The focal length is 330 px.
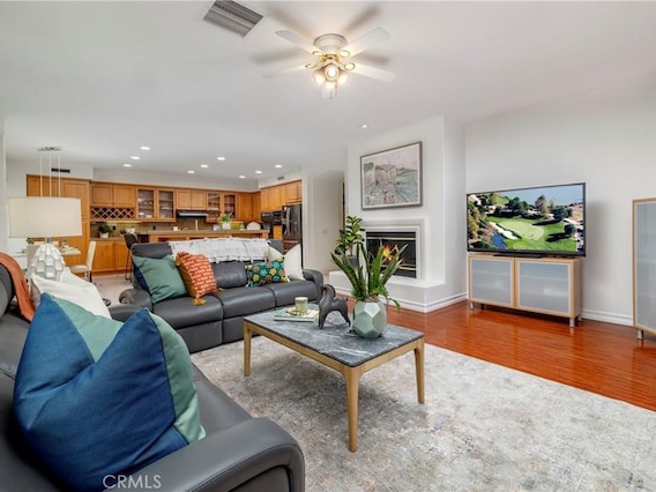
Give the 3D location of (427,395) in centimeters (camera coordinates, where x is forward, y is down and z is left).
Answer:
(215, 97, -65)

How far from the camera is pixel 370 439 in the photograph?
1.71 metres

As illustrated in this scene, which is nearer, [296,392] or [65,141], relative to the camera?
[296,392]

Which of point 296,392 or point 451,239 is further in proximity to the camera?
point 451,239

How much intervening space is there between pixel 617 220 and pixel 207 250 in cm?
446

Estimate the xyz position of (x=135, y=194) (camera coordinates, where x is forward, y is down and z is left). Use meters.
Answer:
(8.04, -1.25, 4.66)

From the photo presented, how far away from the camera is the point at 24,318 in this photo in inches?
53.9

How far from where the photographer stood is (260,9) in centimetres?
219

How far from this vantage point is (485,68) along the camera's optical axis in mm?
3038

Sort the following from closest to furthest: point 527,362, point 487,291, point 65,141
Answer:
point 527,362
point 487,291
point 65,141

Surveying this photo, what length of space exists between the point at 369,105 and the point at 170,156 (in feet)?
13.9

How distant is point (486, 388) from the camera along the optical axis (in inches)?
87.5

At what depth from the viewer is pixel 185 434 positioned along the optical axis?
801mm

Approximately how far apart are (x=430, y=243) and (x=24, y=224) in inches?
166

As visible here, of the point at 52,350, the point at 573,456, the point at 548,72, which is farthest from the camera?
the point at 548,72

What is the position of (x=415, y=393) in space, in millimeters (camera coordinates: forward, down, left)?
(2158, 962, -570)

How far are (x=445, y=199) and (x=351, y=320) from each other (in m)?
2.91

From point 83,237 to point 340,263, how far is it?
7.31m

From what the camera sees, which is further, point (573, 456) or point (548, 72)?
point (548, 72)

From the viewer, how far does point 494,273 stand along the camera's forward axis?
411cm

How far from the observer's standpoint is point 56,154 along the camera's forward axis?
19.9 feet

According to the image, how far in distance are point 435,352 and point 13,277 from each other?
9.27ft

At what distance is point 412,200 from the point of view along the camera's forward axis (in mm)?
4761
